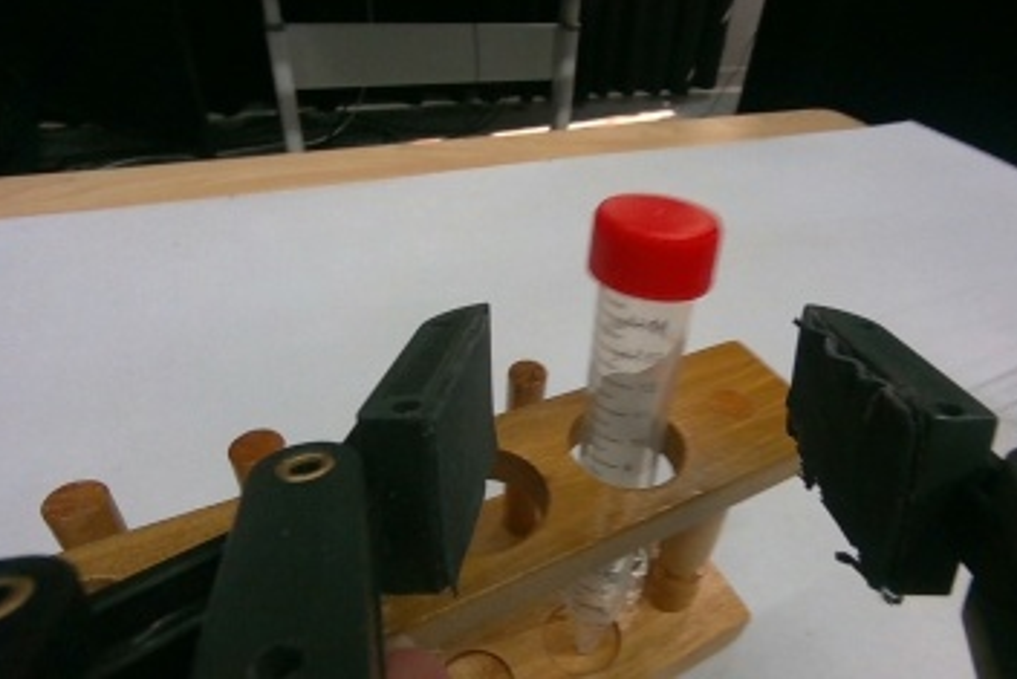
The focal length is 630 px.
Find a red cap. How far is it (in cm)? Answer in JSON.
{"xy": [657, 232], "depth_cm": 9.4}
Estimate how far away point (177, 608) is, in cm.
6.3
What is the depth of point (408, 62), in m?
1.65
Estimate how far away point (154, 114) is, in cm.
143.5
